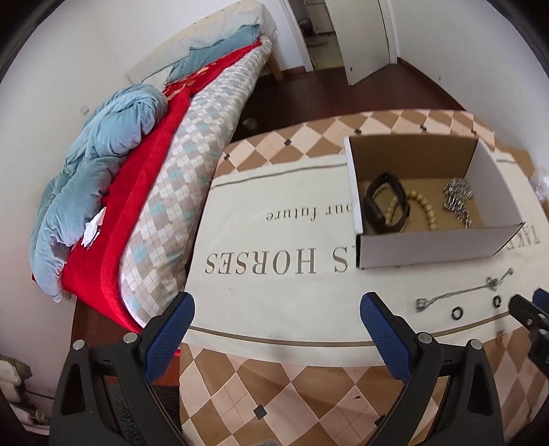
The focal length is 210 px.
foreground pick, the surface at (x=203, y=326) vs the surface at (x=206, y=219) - the surface at (x=203, y=326)
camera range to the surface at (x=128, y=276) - 28.2 centimeters
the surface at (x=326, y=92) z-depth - 125.0 centimeters
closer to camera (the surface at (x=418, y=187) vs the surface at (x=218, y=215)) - the surface at (x=418, y=187)
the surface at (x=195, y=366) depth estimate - 19.9 centimeters
